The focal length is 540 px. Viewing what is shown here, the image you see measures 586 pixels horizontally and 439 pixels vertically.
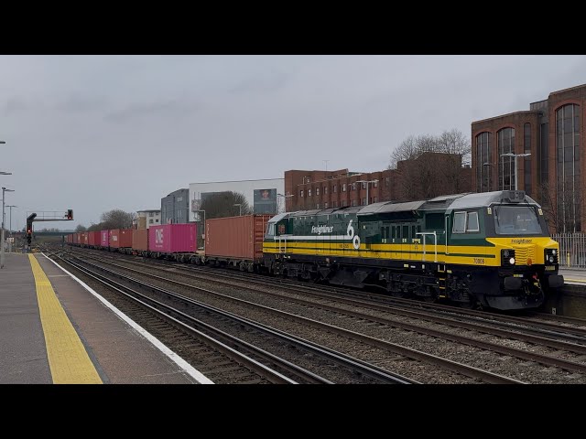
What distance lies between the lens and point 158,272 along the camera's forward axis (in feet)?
122

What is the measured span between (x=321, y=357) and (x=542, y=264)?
781 centimetres

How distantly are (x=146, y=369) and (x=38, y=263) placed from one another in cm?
4170

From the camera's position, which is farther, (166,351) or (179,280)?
(179,280)

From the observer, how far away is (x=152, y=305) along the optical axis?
63.0 ft

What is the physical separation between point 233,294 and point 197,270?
1631cm

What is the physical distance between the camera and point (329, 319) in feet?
52.0

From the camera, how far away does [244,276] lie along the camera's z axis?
31.5 meters

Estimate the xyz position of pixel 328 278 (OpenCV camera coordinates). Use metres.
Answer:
(1.63, 2.73, 24.81)

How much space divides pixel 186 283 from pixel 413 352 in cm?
1948

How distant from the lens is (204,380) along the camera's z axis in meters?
8.03

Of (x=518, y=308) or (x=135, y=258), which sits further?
(x=135, y=258)

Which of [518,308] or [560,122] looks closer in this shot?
[518,308]

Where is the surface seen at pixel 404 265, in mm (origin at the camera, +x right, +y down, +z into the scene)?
(3859, 1604, 18609)

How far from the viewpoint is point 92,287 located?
25.9m

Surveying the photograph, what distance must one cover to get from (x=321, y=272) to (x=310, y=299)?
4529mm

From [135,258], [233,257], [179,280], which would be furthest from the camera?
[135,258]

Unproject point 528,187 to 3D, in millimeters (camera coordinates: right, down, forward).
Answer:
(24322, -3353, 55344)

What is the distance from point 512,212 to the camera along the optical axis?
1550 cm

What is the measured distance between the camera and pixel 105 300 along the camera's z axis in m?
20.0

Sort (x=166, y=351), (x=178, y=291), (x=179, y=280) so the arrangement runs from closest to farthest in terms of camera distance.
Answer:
(x=166, y=351) → (x=178, y=291) → (x=179, y=280)

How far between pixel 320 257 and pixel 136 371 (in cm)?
1631

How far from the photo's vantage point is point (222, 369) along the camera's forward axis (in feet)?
31.8
